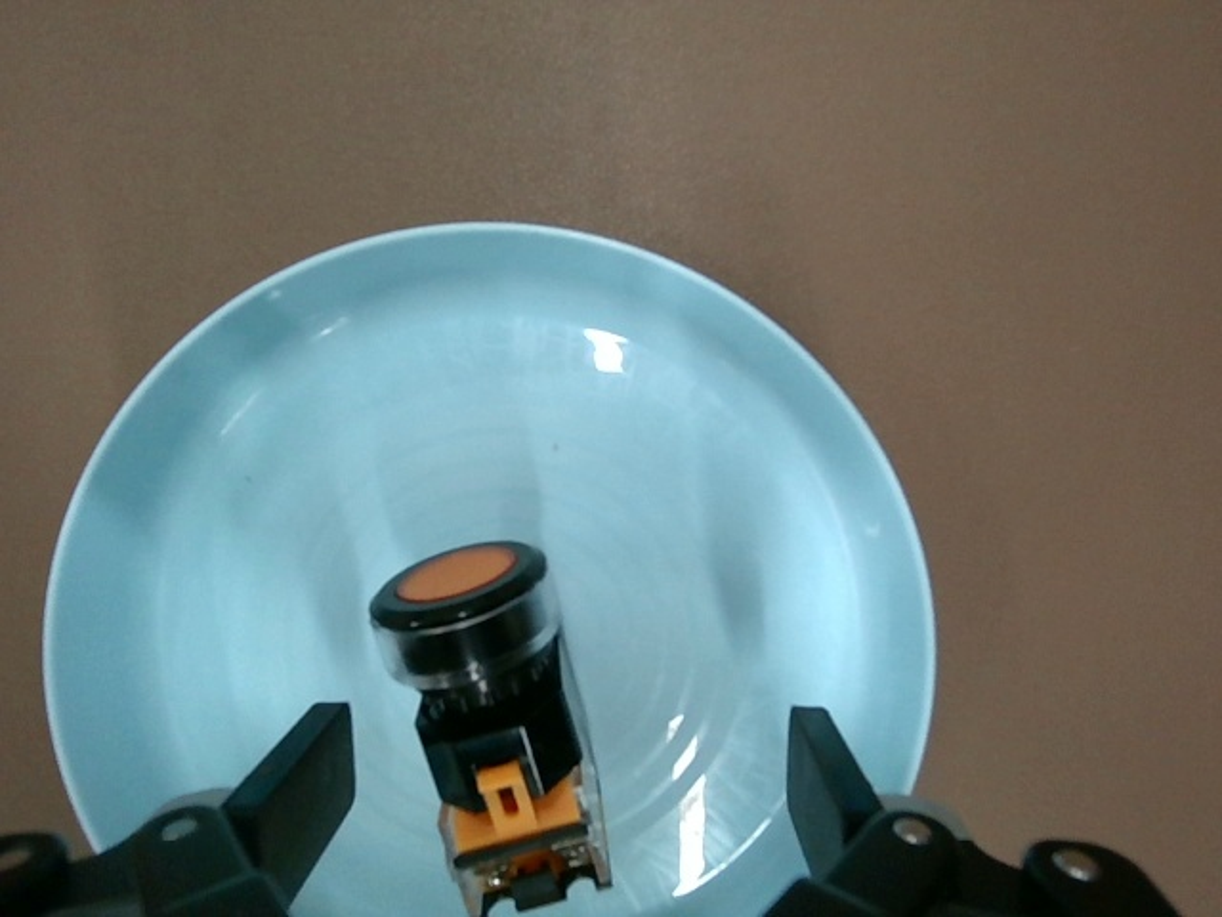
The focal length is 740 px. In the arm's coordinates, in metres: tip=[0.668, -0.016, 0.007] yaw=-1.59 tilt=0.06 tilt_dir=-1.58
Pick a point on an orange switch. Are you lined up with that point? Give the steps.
Orange switch: at (489, 726)
Where the gripper would land: (570, 746)
Gap right in the picture ≈ -0.015 m
Gap up in the picture ≈ 0.016 m
Picture right, in the arm's axes = (cos(yaw), sin(yaw)) = (cos(-1.59), sin(-1.59)) = (-0.019, -1.000)
Picture up, in the arm's axes = (-sin(yaw), cos(yaw)) = (1.000, -0.019)
Move = gap right × picture right + gap up × picture up = -0.015 × (-0.019, -1.000) + 0.016 × (1.000, -0.019) = (0.016, 0.015) m
Target = tip + move = (0.668, -0.016) + (0.016, 0.015) = (0.684, -0.001) m
Distance to move = √(0.016² + 0.015²) = 0.022 m
Lined up (within 0.02 m)? 0.022 ≥ 0.02, so no
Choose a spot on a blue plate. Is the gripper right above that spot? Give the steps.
Blue plate: at (575, 383)
Where the gripper would land: (570, 746)
Gap right in the picture ≈ 0.002 m
Gap up in the picture ≈ 0.080 m
Picture right, in the arm's axes = (cos(yaw), sin(yaw)) = (cos(-1.59), sin(-1.59)) = (-0.019, -1.000)
Picture up, in the arm's axes = (-sin(yaw), cos(yaw)) = (1.000, -0.019)
Move = gap right × picture right + gap up × picture up = 0.002 × (-0.019, -1.000) + 0.080 × (1.000, -0.019) = (0.080, -0.004) m
Target = tip + move = (0.668, -0.016) + (0.080, -0.004) = (0.748, -0.020) m
Distance to move = √(0.080² + (-0.004)²) = 0.080 m
Lined up (within 0.02 m)? 0.080 ≥ 0.02, so no
